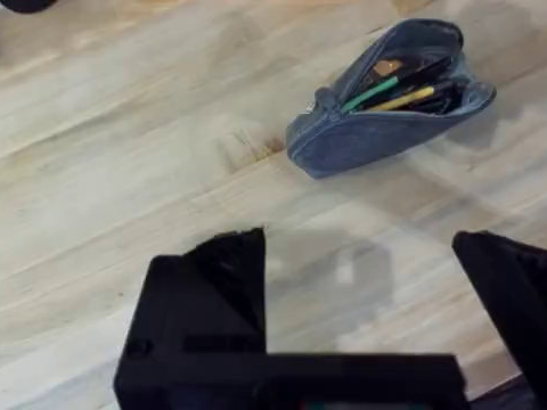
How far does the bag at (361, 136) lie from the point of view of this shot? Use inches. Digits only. 17.4
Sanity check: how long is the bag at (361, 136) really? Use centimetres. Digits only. 23.8
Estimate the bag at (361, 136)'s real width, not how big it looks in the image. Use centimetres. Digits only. 11.5
